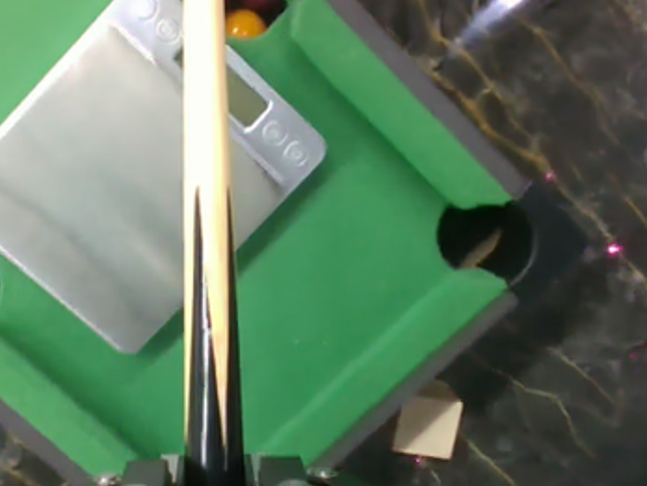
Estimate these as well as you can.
The distance from the camera to pixel (129, 235) comes out to 34.1 cm.
As far as I can tell, pixel (171, 140) is 33.5 cm from the camera.
Of pixel (525, 360) and pixel (341, 289), the one in front from the camera's view is pixel (341, 289).
In this image, the depth of pixel (118, 390) is roughly 36.6 cm.
In the real scene, pixel (257, 364) and pixel (437, 168) are separated by 11.6 cm, point to point.
